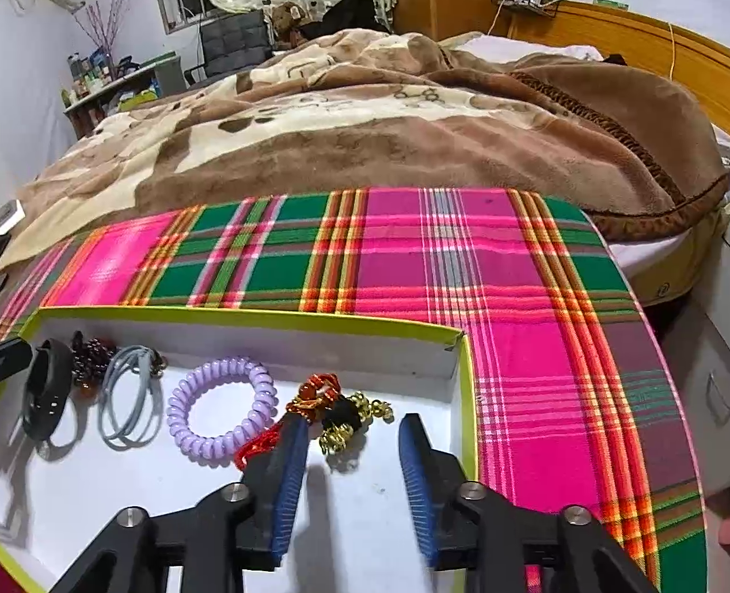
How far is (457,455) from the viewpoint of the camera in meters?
0.116

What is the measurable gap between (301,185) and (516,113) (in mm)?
486

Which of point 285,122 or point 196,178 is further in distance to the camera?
point 285,122

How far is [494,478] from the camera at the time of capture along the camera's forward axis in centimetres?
12.1

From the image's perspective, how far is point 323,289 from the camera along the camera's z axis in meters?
0.203

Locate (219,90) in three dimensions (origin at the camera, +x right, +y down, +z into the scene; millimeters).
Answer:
(-439, -657, 904)

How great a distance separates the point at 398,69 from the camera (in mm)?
892

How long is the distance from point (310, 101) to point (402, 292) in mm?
695

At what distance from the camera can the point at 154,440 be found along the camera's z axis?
138mm

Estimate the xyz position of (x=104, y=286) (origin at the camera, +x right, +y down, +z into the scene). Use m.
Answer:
(-0.211, -0.014, 0.232)

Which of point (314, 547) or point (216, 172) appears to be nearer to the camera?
point (314, 547)

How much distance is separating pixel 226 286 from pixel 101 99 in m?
2.559

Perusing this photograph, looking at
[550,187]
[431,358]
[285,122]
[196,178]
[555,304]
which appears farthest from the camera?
[285,122]

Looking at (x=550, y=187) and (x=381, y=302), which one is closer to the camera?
(x=381, y=302)

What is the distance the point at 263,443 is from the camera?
0.127 meters

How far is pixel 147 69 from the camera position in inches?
60.69

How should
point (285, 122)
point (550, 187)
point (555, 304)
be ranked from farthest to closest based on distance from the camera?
point (285, 122), point (550, 187), point (555, 304)

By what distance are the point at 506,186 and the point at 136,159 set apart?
2.253 ft

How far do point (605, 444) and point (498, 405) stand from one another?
0.057 m

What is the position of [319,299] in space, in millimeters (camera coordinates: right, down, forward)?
(-25, 2, 198)

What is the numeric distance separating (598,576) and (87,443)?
220 millimetres

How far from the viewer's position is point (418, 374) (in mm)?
150

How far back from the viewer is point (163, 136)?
669 mm
